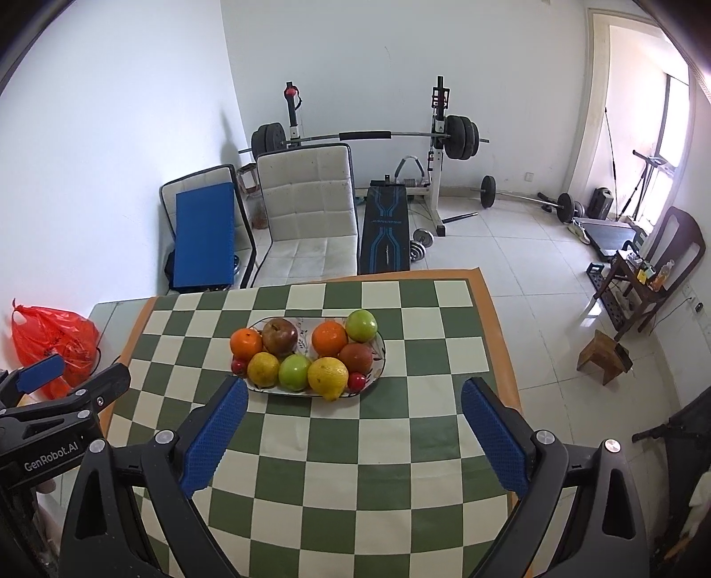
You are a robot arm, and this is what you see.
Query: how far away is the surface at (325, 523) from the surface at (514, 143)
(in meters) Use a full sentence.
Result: Going straight from the surface at (514, 143) to the surface at (325, 523) covers 2.651 m.
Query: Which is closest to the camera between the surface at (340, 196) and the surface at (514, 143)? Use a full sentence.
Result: Of the surface at (340, 196) and the surface at (514, 143), nearest the camera position is the surface at (340, 196).
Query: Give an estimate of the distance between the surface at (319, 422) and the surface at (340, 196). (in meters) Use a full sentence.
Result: As the crow flies, the surface at (319, 422) to the surface at (340, 196) is 0.908 m.
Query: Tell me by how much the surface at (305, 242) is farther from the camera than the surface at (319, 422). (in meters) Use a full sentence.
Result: The surface at (305, 242) is farther from the camera than the surface at (319, 422) by 0.783 m.
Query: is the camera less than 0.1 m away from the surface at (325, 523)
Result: No
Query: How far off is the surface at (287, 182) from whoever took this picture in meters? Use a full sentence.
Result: The range from the camera to the surface at (287, 182) is 1.037 m.
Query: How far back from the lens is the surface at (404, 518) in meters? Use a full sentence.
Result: The distance from the camera to the surface at (404, 518) is 0.297 m.
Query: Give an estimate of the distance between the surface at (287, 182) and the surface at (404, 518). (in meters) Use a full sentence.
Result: A string stretched from the surface at (287, 182) to the surface at (404, 518) would measure 1.145 m.
